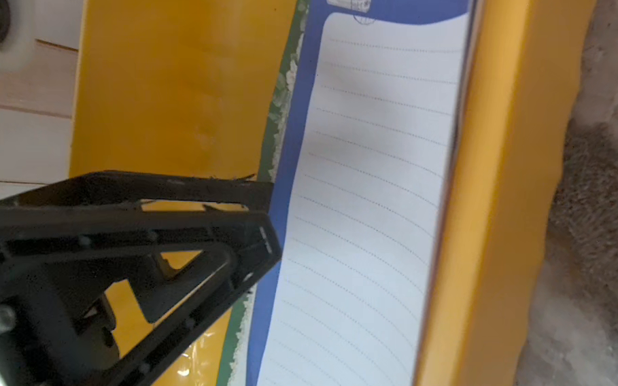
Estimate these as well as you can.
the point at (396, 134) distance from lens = 162 mm
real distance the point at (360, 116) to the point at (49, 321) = 110 mm
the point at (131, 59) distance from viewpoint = 261 mm
